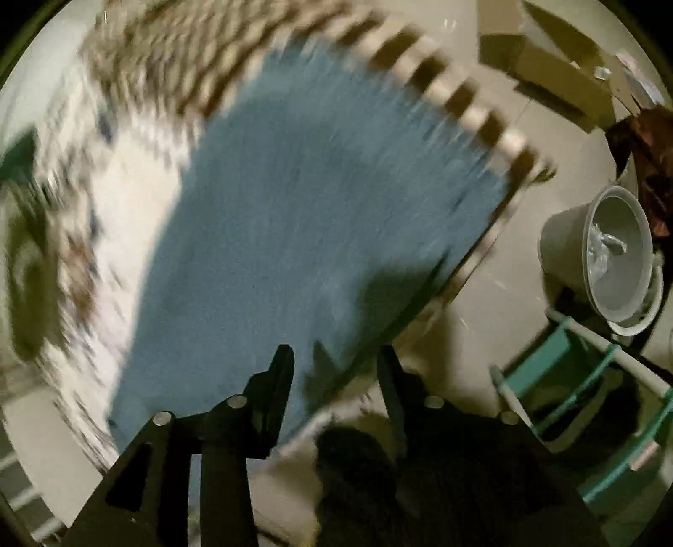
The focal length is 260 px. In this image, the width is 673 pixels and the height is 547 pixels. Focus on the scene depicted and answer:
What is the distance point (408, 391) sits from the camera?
3.22 inches

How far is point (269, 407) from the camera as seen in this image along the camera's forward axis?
0.257ft

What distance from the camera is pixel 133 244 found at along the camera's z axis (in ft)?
0.60

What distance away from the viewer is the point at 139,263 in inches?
7.38

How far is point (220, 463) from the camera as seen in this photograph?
0.05 m

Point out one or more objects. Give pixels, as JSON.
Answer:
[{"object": "pants", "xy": [295, 219]}, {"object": "teal rack", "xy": [589, 391]}, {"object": "grey bucket", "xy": [606, 257]}]

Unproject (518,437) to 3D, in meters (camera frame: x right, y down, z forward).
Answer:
(0.050, 0.042, 0.050)

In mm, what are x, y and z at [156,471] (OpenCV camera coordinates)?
(-45, 46, 40)

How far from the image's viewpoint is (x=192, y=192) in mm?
160

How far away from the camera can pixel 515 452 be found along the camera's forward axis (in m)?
0.04

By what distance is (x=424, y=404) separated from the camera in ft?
0.24
